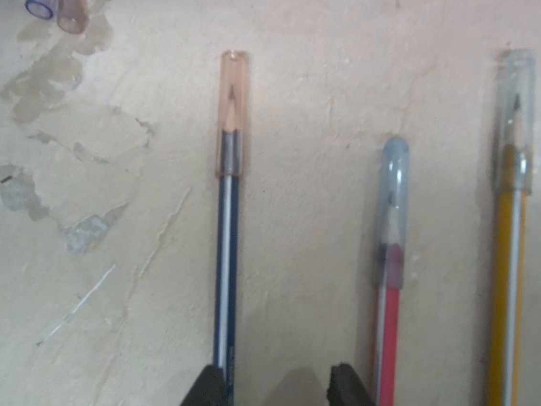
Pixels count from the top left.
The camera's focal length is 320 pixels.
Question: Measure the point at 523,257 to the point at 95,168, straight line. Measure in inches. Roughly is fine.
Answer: 6 inches

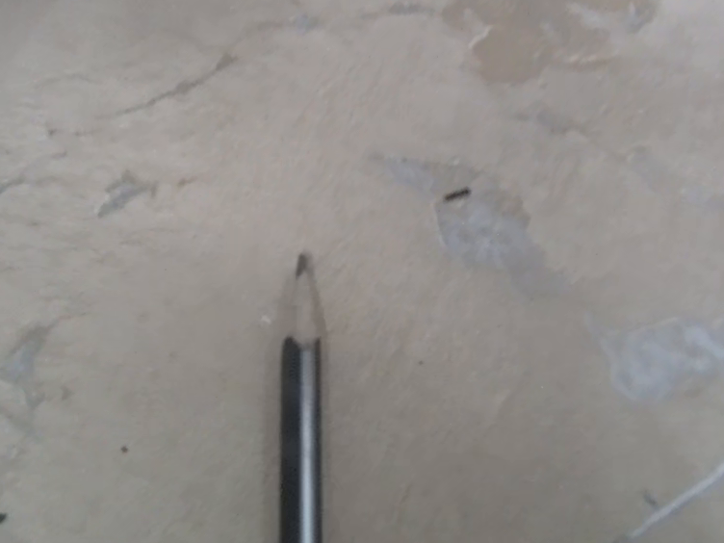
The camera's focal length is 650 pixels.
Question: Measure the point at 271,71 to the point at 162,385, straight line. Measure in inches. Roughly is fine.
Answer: 3 inches

